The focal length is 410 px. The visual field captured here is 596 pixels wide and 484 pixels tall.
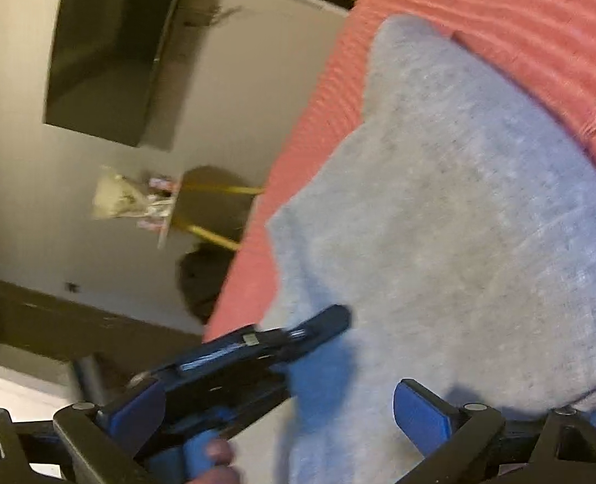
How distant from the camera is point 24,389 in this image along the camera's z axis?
1554mm

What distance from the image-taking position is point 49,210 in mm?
2439

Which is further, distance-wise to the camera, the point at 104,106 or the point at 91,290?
the point at 91,290

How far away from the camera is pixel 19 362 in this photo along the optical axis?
315.4 centimetres

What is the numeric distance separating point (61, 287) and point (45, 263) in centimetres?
25.5

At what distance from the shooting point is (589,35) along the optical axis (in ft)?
0.471

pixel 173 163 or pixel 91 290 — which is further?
pixel 91 290

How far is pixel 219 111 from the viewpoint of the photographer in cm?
214.1

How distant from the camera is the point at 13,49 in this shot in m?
1.743

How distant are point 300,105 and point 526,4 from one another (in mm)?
2019

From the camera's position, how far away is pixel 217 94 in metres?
2.074

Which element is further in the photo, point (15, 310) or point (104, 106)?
point (15, 310)

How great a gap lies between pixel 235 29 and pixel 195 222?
1200mm

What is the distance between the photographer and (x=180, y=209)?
2.429 metres

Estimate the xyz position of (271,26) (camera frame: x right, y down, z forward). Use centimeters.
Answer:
(-12.0, -107.6, 184.8)

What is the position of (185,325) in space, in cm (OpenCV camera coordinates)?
(-89.8, 65.6, 316.2)

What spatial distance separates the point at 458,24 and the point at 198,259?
90.77 inches

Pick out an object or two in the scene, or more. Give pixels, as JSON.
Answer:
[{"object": "pants", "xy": [466, 216]}]
